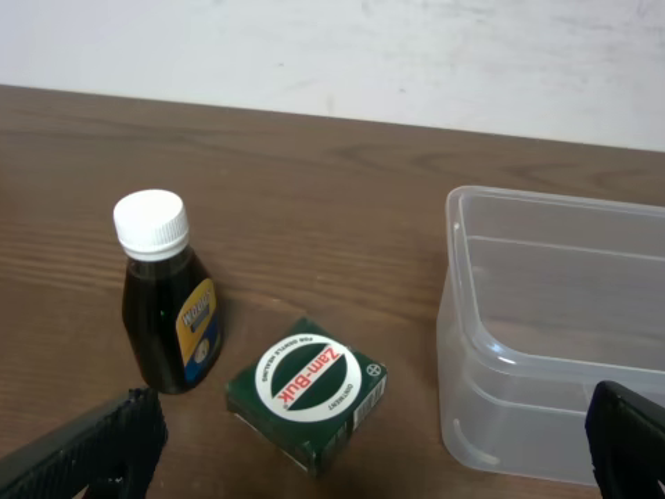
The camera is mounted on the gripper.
### Side of the bottle at (166, 300) with respect to the end effector: left or right?
Left.

### What's the forward offset of the bottle at (166, 300) from the fingertips along the tool axis?
11.1cm.

